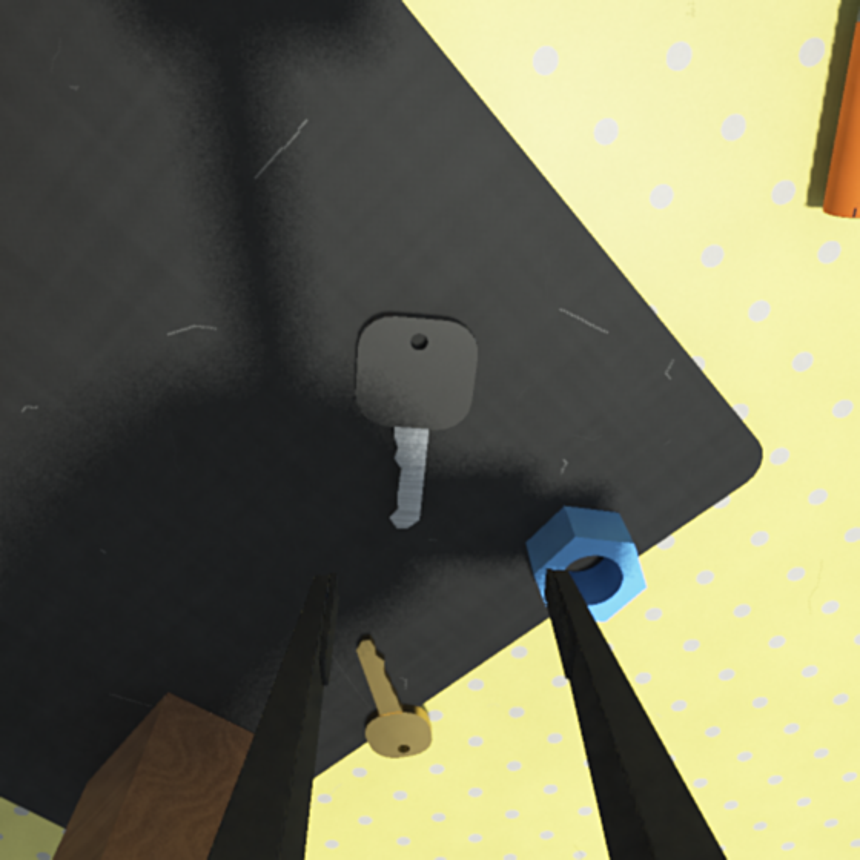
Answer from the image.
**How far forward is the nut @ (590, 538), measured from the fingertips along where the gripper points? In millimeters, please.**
11 millimeters ahead.

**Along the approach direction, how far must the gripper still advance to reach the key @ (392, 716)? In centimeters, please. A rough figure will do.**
About 2 centimeters, forward only.

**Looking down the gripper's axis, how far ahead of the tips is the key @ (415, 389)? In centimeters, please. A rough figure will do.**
Around 2 centimeters forward.

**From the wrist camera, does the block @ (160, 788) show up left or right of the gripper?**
That's left.

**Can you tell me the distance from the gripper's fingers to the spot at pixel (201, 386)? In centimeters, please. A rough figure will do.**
Around 7 centimeters to the spot at pixel (201, 386).

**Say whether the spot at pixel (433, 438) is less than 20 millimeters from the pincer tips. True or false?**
False.

